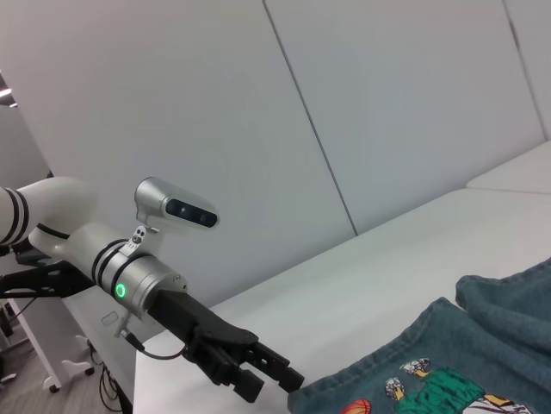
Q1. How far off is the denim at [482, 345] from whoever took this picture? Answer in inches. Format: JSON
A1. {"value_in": 15.7}

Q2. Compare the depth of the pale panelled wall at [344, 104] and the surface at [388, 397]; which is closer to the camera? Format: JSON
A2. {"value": "surface at [388, 397]"}

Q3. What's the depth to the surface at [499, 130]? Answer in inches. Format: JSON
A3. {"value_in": 36.0}

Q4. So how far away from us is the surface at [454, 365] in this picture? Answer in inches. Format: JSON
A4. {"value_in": 16.0}

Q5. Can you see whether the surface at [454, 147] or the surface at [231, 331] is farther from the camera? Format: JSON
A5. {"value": "surface at [454, 147]"}

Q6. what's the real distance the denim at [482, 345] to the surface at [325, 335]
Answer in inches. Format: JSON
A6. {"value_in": 7.8}

